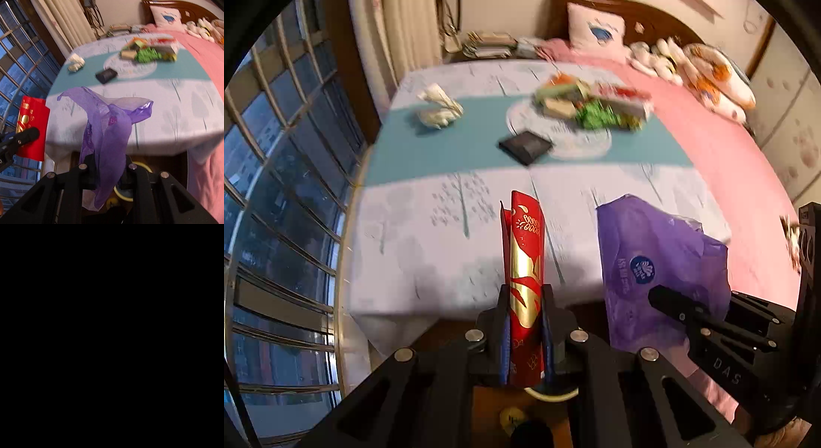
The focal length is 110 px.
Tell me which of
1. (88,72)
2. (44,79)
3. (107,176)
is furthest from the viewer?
(44,79)

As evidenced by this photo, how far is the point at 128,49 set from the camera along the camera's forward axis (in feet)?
1.157

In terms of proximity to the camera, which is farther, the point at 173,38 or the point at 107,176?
the point at 173,38

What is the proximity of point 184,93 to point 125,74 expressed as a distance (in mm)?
192

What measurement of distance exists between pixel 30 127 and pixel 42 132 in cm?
2.4

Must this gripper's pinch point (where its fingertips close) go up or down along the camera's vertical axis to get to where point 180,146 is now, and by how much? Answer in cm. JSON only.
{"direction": "down", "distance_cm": 4.7}

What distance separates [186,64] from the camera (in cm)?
29.6

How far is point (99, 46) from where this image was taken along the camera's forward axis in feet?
1.676

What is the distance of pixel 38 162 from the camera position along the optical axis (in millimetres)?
560

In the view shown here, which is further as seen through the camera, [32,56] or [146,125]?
[32,56]

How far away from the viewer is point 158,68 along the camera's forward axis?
30.9 centimetres

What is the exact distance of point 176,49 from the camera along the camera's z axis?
0.260 m

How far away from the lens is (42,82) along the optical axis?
66.9 cm

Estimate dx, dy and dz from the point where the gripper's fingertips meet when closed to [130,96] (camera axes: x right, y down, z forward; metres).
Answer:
(0.054, -0.086, 0.150)

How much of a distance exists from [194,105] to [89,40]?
99.5cm

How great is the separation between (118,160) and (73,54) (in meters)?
0.461

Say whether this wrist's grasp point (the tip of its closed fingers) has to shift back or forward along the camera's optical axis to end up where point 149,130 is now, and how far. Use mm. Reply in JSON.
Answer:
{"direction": "forward", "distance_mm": 90}

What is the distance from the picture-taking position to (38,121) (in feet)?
0.425

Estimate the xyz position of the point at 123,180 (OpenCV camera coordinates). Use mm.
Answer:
(9, 49, 64)

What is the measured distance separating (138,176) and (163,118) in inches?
7.46

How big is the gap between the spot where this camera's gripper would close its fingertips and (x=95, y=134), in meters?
0.055

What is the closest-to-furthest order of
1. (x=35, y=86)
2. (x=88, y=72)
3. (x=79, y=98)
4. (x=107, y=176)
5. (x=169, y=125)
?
(x=107, y=176)
(x=79, y=98)
(x=169, y=125)
(x=88, y=72)
(x=35, y=86)

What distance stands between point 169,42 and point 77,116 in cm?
38.1

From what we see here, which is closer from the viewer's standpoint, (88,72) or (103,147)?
(103,147)

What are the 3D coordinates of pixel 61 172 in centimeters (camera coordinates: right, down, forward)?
(-38.6, 46.1, 65.3)

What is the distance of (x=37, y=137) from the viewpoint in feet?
0.404

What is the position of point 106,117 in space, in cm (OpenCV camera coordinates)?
(-0.5, 0.5, 7.9)
